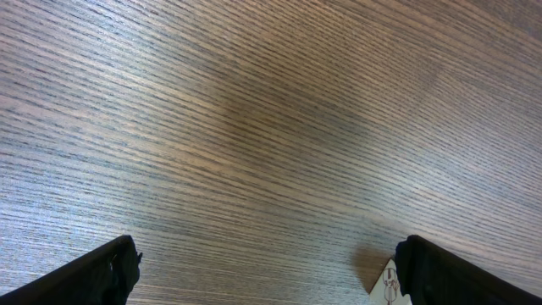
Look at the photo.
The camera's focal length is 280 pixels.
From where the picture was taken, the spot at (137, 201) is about 13.1 centimetres away.
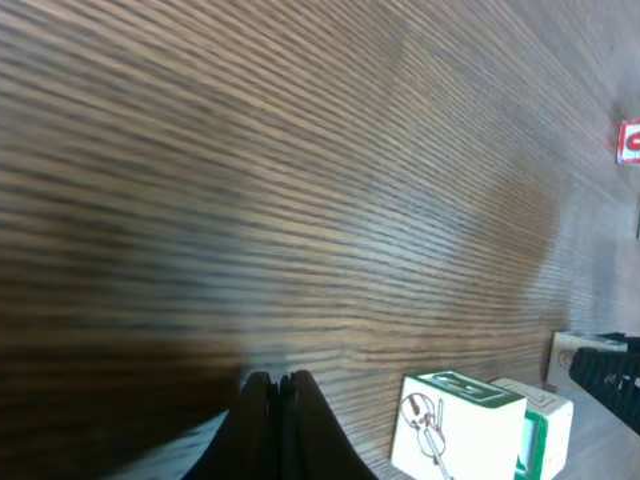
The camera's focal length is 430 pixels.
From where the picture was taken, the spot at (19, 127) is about 6.2 centimetres away.
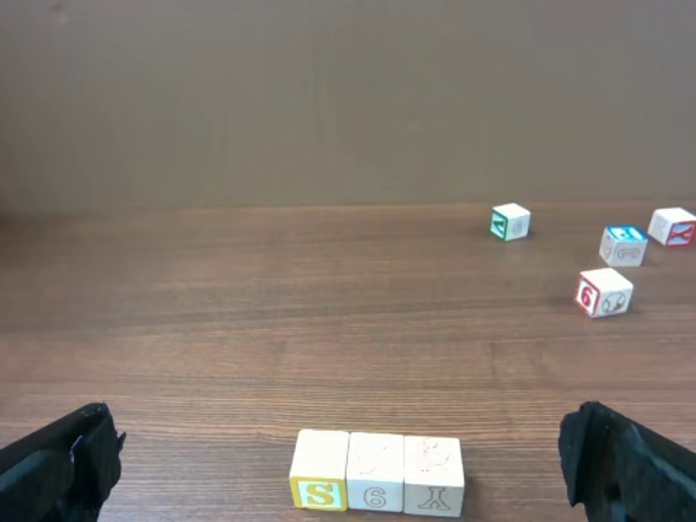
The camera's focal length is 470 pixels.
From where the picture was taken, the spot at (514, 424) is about 30.2 centimetres away.
